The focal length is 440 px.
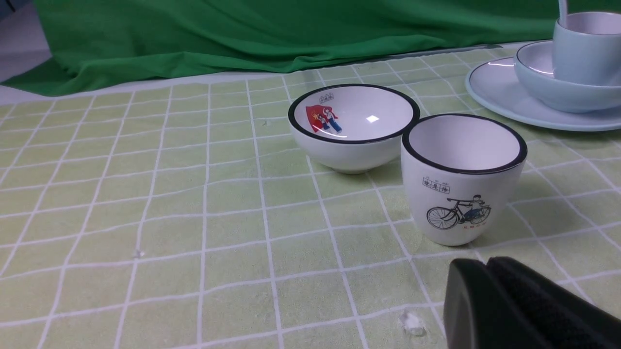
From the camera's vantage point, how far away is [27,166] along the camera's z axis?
433 mm

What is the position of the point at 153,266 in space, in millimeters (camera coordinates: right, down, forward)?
(-111, 61, 309)

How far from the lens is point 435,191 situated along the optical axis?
27.4cm

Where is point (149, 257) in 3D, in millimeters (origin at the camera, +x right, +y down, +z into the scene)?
(-117, 56, 318)

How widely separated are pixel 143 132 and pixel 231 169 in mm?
135

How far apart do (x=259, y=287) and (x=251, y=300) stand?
0.038ft

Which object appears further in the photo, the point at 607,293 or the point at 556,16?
the point at 556,16

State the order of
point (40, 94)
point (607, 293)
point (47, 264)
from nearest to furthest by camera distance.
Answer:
point (607, 293) < point (47, 264) < point (40, 94)

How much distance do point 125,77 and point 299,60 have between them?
234 mm

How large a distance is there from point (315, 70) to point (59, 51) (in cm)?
34.3

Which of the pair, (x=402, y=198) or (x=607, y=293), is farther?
(x=402, y=198)

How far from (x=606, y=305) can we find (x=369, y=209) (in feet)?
0.535

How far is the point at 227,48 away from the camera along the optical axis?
596 mm

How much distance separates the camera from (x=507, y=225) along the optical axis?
1.058ft

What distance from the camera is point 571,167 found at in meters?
0.375

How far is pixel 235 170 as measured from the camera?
404 millimetres

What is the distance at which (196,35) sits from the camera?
0.586 m

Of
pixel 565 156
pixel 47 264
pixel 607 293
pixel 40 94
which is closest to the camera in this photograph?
pixel 607 293

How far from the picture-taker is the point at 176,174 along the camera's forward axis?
1.326 feet

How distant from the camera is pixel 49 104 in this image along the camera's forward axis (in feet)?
1.819

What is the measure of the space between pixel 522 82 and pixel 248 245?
0.324 m

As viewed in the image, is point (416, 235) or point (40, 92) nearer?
point (416, 235)

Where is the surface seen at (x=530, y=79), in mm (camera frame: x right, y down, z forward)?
(214, -98, 431)
